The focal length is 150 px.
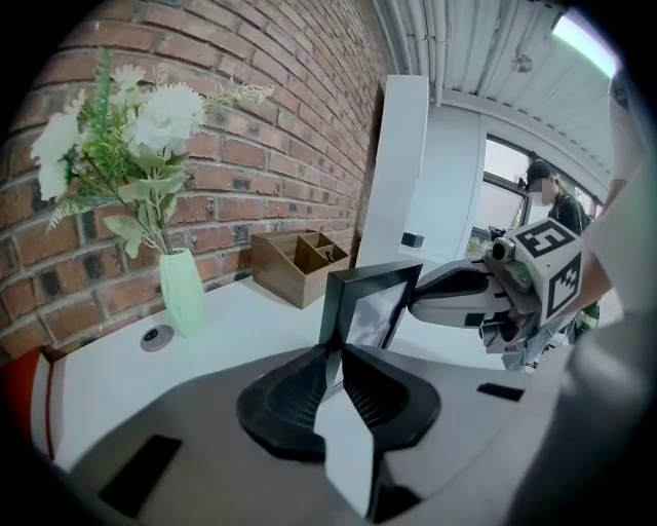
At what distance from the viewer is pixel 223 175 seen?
0.783 feet

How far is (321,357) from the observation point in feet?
0.312

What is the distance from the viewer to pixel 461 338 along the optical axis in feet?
0.826

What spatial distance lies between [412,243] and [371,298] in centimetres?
117.2

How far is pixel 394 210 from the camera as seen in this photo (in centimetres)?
82.3

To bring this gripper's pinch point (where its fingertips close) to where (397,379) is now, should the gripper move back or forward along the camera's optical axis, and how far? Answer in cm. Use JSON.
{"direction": "back", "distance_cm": 5.6}

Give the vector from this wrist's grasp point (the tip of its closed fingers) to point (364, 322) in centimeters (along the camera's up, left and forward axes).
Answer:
(0.5, -2.1, 1.6)

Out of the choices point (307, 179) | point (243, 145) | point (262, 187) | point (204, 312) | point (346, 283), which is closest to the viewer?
point (346, 283)

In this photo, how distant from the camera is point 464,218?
5.079ft

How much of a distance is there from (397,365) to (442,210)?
7.264 feet

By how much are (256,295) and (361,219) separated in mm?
939

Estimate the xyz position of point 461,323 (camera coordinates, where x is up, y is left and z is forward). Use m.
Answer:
(-0.058, -0.131, 0.124)

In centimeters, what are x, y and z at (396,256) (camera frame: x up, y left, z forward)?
(5.7, -39.3, 88.6)

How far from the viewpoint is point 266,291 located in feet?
1.066

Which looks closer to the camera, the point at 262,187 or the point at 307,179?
the point at 262,187

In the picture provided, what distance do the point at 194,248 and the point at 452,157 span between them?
2508mm

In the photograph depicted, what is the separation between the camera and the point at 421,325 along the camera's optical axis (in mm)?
289

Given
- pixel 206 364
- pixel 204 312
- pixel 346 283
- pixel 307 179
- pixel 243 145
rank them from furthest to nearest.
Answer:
pixel 307 179
pixel 243 145
pixel 204 312
pixel 206 364
pixel 346 283

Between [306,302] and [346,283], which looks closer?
[346,283]

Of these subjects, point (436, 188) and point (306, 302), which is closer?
point (306, 302)

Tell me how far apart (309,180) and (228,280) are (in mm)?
388

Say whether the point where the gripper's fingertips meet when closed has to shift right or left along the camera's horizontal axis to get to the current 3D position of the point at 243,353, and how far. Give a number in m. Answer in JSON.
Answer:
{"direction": "left", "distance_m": 0.125}

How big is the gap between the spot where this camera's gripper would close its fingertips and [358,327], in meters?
0.020

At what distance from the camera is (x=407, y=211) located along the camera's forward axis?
79.4cm

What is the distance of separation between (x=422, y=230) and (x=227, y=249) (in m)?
2.104

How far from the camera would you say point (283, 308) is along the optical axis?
28.1cm

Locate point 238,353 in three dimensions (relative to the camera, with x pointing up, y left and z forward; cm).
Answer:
(-11.8, 12.4, 17.4)
